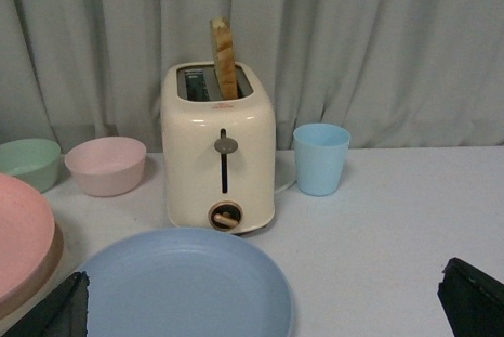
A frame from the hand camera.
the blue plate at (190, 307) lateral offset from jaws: 0.029 m left
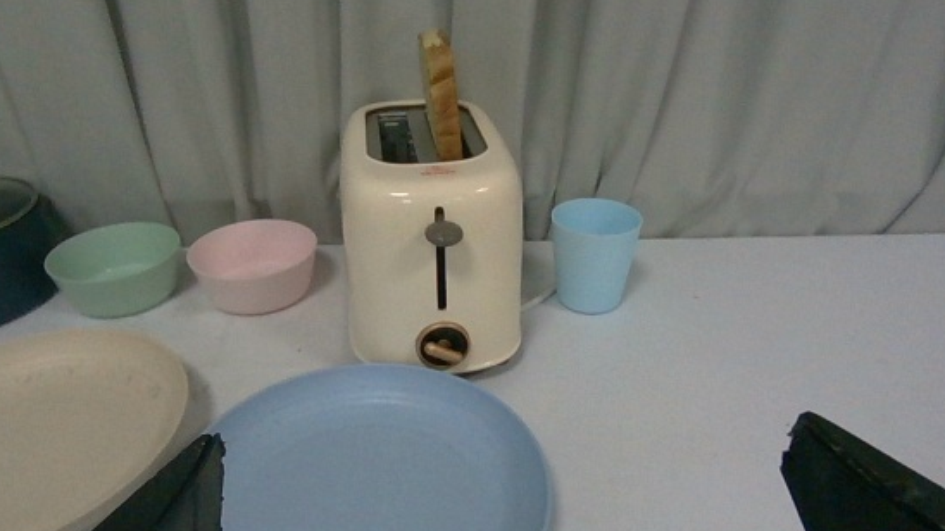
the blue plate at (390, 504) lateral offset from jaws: 0.027 m left
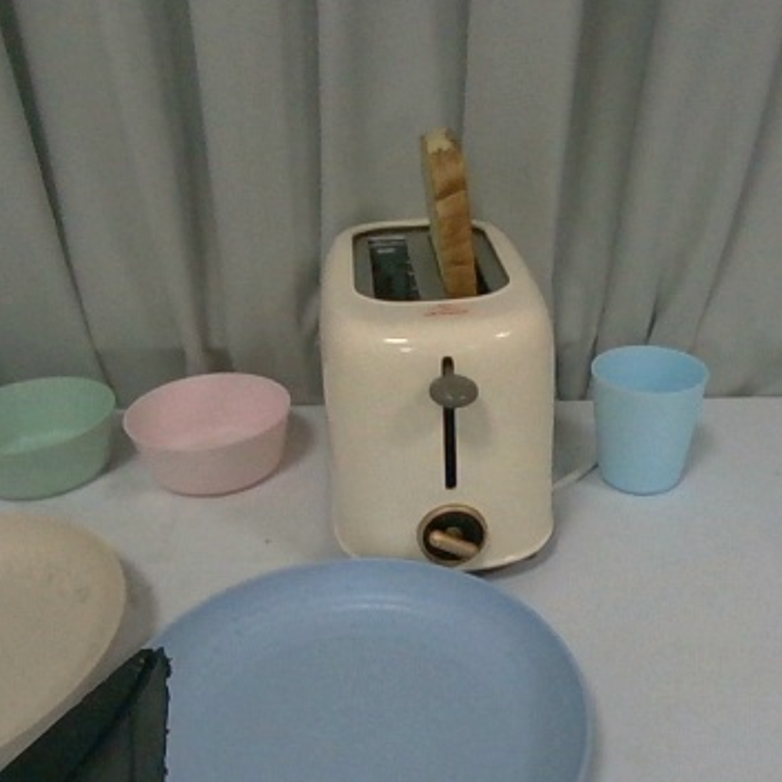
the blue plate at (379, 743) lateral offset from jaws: 0.029 m left
